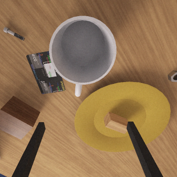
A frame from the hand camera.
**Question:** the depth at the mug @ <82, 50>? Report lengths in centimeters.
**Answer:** That's 20.9 cm.

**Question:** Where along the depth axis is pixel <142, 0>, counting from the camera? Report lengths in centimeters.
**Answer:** 18.1 cm, roughly.

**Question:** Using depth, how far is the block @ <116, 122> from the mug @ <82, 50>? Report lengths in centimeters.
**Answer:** Looks like 16.5 cm.

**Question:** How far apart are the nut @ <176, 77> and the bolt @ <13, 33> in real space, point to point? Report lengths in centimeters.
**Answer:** Close to 30.9 cm.

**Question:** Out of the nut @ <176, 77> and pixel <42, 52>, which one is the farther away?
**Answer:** Farther: the nut @ <176, 77>

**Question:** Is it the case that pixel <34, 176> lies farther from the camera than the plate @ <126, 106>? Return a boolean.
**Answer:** True

